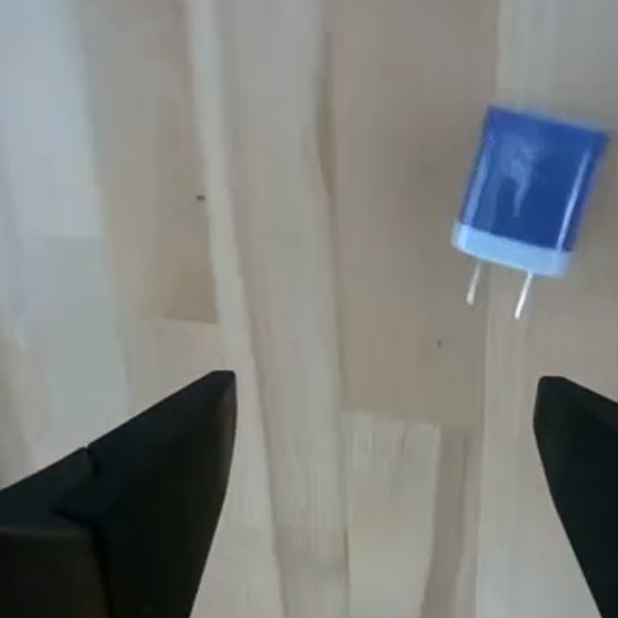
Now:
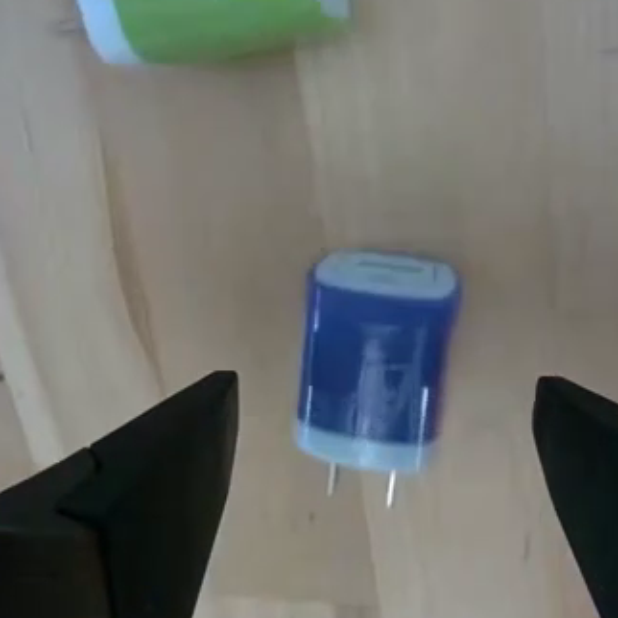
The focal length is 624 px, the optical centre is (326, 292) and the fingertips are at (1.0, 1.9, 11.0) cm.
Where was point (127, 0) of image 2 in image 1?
out of view
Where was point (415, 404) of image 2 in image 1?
[560, 212]
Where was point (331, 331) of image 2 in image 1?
[499, 147]
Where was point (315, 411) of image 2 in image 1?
[474, 214]
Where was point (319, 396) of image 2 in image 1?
[479, 202]
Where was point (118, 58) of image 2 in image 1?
out of view
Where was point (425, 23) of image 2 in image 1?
out of view
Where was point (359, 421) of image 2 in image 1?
[510, 223]
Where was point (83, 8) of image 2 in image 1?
out of view
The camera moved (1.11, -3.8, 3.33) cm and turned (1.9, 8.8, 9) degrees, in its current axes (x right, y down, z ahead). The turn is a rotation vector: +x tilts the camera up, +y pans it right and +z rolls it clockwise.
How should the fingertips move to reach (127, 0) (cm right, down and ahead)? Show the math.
Same point in image 1: out of view, so can't triangulate
Depth by eye: about 9.4 cm
Right of the camera = (x - centre x) * depth / focal length = (127 - 326) * 9.4 / 624 = -3.0 cm
Down from the camera = (y - centre y) * depth / focal length = (0 - 292) * 9.4 / 624 = -4.4 cm
From the fingertips = (right, down, depth) - fingertips = (-3.0, -4.4, 9.4) - (1.0, 1.9, 11.0) = (-4.0, -6.3, -1.6) cm
Would closing now pinch that exact spot? no
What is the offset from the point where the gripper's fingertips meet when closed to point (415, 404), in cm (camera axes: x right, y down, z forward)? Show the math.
Same point in image 1: (560, 212)
Lens distortion: small
Without the rotation = (560, 212) rotated by (-1.9, -8.8, -9) degrees = (443, 209)
Shift in y = 209 - 404 = -195 px
Pixels from centre = 209 - 292 = -83 px
Depth = (focal length * move down - pixels from centre * move ahead) / shift = (624 * (-3.8) - (-83) * 3.33) / (-195) = (-2371.2 - (-276.39)) / (-195) = -2094.81 / (-195) = 10.7 cm
Right of the camera = (x - centre x) * depth / focal length = (415 - 326) * 10.7 / 624 = 1.5 cm
Down from the camera = (y - centre y) * depth / focal length = (404 - 292) * 10.7 / 624 = 1.9 cm
From the fingertips = (right, down, depth) - fingertips = (1.5, 1.9, 10.7) - (1.0, 1.9, 11.0) = (0.5, 0.0, -0.3) cm
Would closing now pinch that exact spot? yes
